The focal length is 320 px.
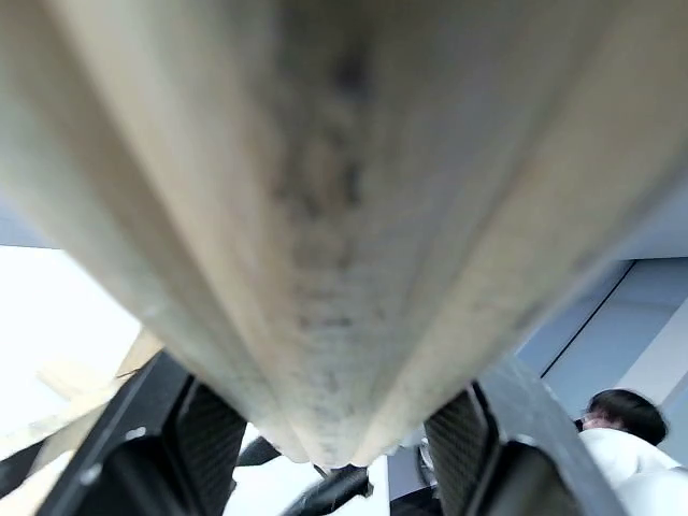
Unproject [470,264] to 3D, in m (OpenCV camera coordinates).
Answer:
(0.016, -0.001, 0.042)

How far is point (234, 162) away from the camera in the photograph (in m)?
0.033

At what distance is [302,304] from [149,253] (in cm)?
2.0

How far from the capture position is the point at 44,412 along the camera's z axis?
1.021ft

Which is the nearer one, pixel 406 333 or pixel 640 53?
pixel 640 53

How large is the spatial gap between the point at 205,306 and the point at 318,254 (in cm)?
2.1

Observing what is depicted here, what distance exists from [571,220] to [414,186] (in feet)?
0.065

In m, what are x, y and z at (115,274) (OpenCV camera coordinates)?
(-0.030, 0.000, 0.043)

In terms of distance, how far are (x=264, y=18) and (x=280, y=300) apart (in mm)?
30

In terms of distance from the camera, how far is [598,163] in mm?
34

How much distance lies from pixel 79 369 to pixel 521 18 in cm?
50.0

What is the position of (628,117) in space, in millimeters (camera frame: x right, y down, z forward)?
(28, -16, 32)

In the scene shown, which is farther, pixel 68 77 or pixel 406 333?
pixel 406 333

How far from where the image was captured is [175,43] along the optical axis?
0.028 metres

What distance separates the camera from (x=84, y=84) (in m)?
0.030

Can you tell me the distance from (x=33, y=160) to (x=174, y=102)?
1.7 cm

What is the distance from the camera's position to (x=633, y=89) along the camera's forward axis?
30 mm

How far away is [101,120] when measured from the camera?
32 millimetres

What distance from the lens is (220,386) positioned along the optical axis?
6.4 centimetres

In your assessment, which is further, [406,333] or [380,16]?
[406,333]

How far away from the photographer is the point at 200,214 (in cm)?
3.7
